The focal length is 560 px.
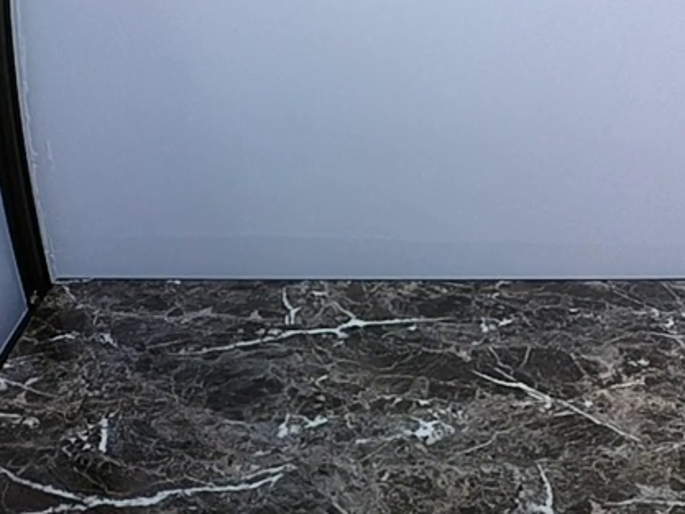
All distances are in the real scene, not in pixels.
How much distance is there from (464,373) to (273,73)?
14.14 inches

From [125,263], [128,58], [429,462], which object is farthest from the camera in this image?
[125,263]

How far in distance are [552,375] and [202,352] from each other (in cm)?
33.8

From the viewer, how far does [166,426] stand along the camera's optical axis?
433 mm

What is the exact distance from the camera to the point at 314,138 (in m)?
0.60

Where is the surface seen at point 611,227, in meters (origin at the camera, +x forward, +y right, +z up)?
(0.684, 0.354, 0.040)

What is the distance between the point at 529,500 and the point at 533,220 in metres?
0.38

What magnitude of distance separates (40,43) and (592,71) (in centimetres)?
62.2

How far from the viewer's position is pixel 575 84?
593 mm

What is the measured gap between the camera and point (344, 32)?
1.813ft

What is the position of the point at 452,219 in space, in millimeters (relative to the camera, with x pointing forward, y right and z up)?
(661, 131, 45)

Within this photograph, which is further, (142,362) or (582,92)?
(582,92)

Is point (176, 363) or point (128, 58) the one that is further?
point (128, 58)

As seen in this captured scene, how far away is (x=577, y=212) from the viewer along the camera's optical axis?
669mm

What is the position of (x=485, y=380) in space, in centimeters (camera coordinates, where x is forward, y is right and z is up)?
(50.4, 13.3, -11.4)

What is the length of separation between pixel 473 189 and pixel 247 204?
26.3 centimetres

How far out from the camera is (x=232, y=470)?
39.8 cm

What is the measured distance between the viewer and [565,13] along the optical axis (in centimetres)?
55.4

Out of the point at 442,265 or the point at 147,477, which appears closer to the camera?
the point at 147,477

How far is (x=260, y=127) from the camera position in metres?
0.59

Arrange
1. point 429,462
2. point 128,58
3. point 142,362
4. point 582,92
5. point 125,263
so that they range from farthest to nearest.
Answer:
1. point 125,263
2. point 582,92
3. point 128,58
4. point 142,362
5. point 429,462

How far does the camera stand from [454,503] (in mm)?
377

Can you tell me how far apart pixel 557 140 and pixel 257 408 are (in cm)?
45.1
